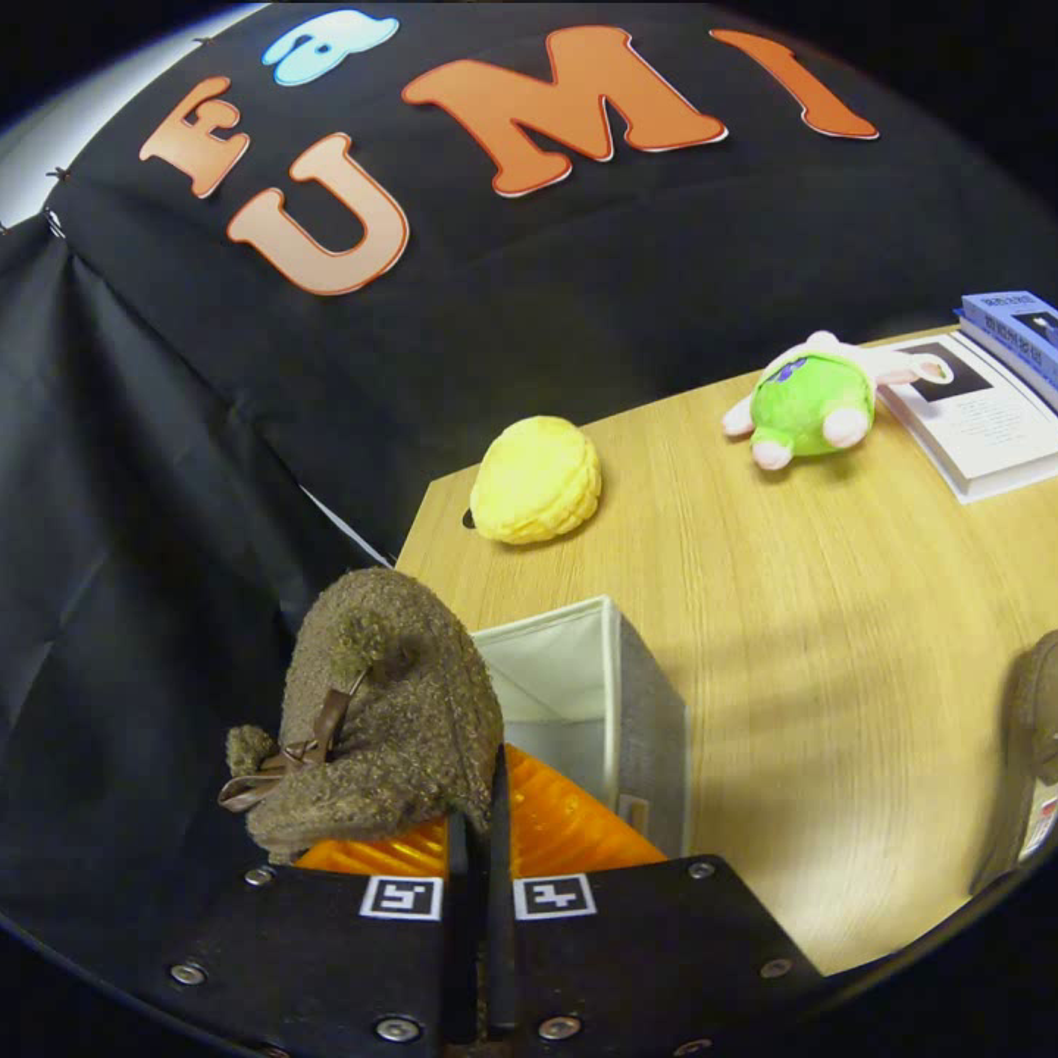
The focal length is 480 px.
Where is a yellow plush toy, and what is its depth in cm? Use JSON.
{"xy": [535, 479], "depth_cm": 49.9}
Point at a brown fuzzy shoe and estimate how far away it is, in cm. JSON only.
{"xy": [379, 706], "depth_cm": 12.4}
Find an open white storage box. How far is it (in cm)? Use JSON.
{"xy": [620, 692], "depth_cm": 19.5}
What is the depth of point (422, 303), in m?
0.69
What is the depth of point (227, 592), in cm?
84.2
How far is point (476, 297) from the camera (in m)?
0.65
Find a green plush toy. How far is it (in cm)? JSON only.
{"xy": [813, 406], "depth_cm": 33.0}
